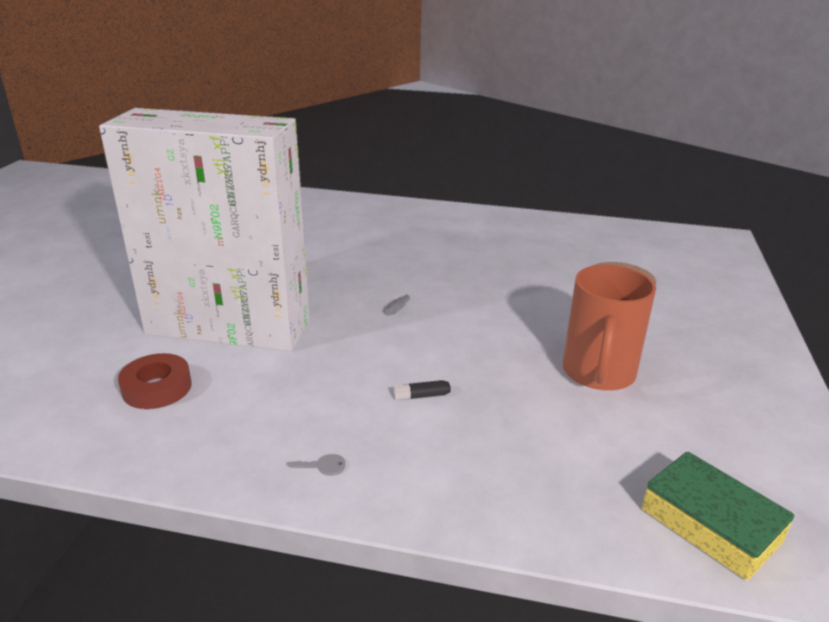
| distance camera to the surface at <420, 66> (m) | 5.216 |
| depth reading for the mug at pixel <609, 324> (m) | 0.621 |
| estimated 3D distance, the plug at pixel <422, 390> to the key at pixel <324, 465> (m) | 0.126 |
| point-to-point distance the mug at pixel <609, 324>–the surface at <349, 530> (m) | 0.288 |
